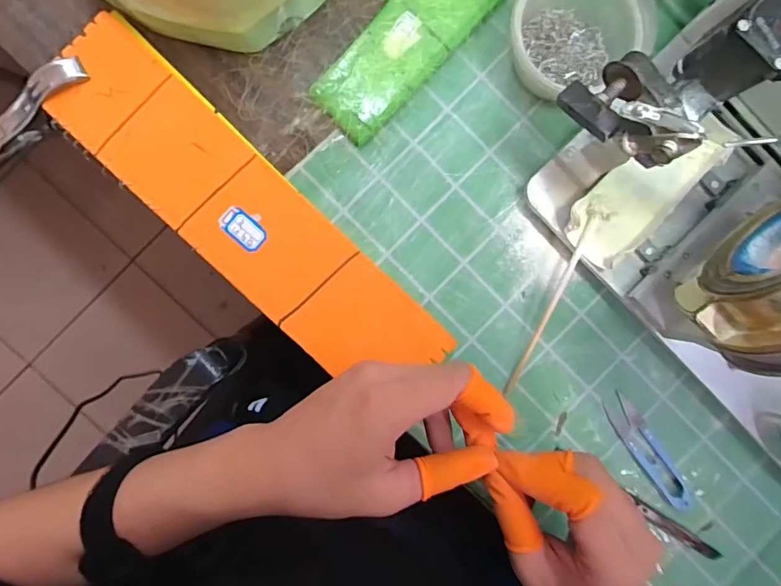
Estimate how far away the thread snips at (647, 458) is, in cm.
38.9
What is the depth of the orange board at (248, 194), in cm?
35.8
